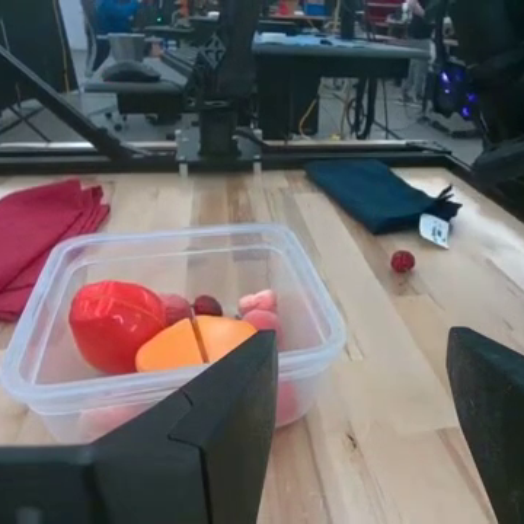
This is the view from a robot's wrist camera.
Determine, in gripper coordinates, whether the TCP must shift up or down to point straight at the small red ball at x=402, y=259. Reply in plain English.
Move the gripper down.
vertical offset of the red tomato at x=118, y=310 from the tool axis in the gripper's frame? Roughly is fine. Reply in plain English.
Move the gripper 7 cm down.
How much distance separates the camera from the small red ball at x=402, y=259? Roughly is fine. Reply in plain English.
Around 45 cm.
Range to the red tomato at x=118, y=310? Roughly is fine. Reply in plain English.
Around 29 cm.
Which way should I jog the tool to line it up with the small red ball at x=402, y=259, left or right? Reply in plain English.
The answer is right.
